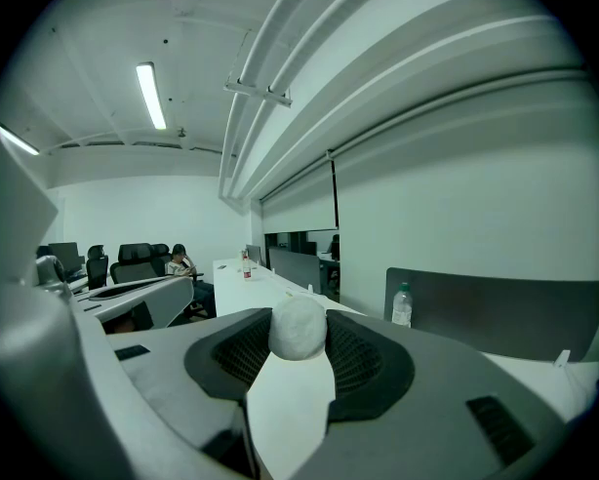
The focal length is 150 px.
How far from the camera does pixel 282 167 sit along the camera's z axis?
4.515 feet

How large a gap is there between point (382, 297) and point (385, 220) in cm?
46.8

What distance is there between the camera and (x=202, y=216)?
8.899 feet

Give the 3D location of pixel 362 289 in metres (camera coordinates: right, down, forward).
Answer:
(0.430, 0.337, 0.944)

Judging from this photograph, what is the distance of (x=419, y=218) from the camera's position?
615mm

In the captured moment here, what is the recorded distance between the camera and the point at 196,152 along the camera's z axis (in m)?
2.65

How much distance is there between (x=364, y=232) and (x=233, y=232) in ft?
9.19

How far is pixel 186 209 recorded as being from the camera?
2549 millimetres

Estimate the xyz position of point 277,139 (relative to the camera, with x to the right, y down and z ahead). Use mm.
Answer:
(-199, -915, 1188)

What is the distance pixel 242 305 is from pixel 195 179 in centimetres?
311.0

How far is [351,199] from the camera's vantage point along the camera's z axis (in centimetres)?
97.7

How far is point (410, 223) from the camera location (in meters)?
0.66

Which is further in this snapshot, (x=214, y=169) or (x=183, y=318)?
(x=214, y=169)

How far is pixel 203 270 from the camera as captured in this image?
2644mm

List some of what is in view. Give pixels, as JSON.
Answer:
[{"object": "white ball", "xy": [298, 330]}]

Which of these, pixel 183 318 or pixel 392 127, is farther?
pixel 183 318

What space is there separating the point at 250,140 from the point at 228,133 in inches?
8.43

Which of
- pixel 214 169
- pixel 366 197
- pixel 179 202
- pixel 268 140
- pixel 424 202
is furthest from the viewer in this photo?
pixel 214 169
